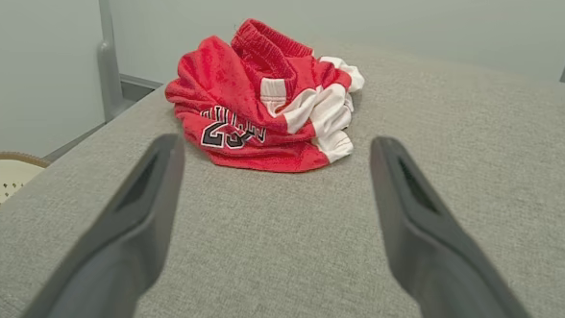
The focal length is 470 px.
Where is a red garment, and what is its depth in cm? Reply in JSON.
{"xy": [259, 99], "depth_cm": 37.1}
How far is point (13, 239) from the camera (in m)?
0.314
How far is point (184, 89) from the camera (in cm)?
40.0
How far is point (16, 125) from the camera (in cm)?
80.1
